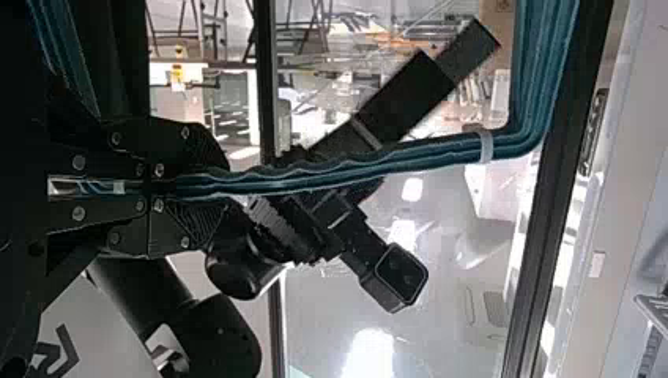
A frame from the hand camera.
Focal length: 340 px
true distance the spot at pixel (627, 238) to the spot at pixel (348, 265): 35.1 cm
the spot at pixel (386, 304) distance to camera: 29.0 cm
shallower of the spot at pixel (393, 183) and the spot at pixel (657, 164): the spot at pixel (657, 164)
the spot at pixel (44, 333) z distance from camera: 20.0 cm
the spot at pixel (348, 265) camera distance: 30.8 cm
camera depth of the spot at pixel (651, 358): 42.8 cm
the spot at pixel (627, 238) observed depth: 40.4 cm
